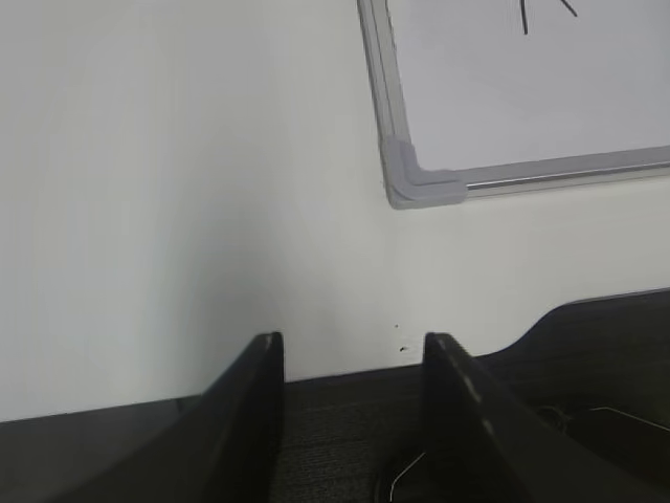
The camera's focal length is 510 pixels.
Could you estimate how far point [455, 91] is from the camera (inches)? Its depth is about 14.1 in.
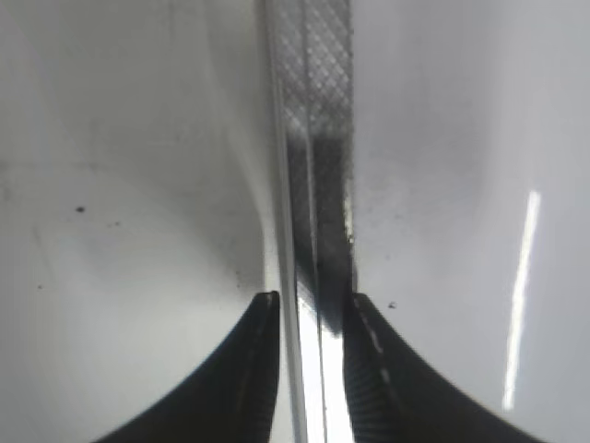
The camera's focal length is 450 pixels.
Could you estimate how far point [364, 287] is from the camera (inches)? Its depth is about 4.8 in.
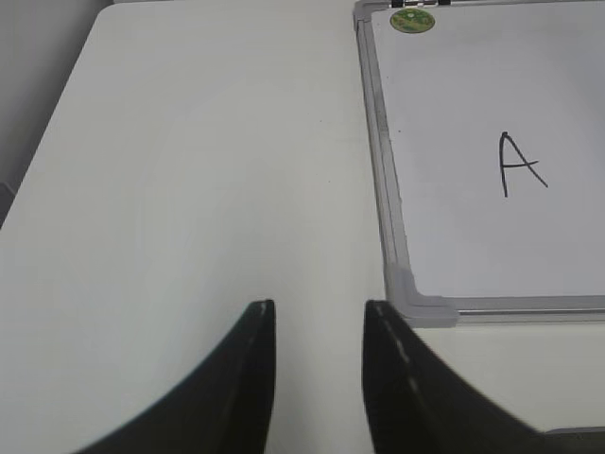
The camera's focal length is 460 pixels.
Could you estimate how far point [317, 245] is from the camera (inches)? Its depth is about 15.9 in.
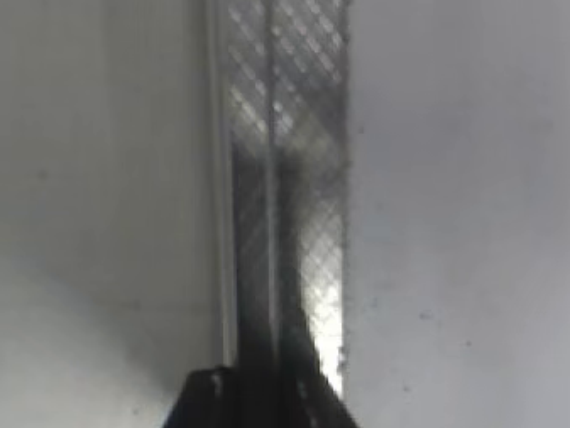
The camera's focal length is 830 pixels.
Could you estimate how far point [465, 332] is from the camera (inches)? Its depth is about 5.2 in.
